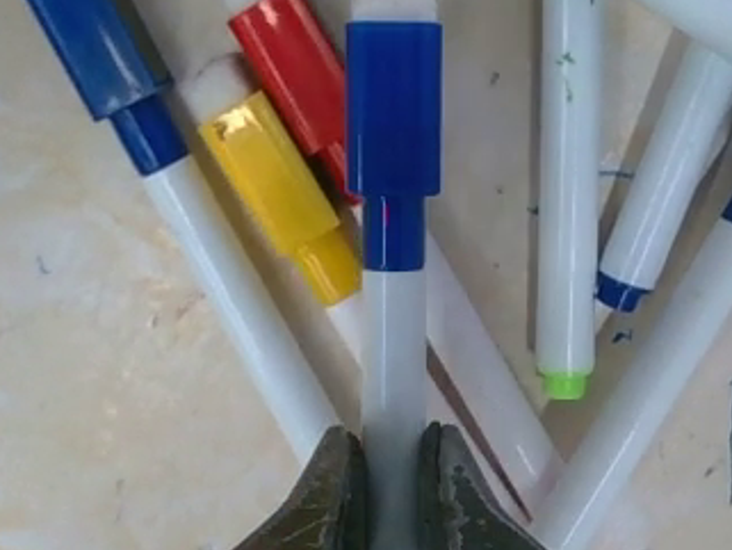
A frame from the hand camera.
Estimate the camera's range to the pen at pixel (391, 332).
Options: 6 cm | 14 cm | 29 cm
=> 14 cm
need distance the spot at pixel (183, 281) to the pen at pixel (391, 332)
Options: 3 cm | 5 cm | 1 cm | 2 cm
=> 5 cm
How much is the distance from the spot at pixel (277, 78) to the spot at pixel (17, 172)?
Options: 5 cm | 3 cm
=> 5 cm
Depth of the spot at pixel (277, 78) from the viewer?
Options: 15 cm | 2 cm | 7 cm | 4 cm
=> 15 cm
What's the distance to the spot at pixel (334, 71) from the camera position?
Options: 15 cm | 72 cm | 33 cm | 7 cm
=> 15 cm
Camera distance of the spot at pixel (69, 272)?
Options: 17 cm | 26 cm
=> 17 cm
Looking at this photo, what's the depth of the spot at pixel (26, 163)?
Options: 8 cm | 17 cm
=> 17 cm
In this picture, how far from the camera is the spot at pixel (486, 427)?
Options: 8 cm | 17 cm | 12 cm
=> 17 cm
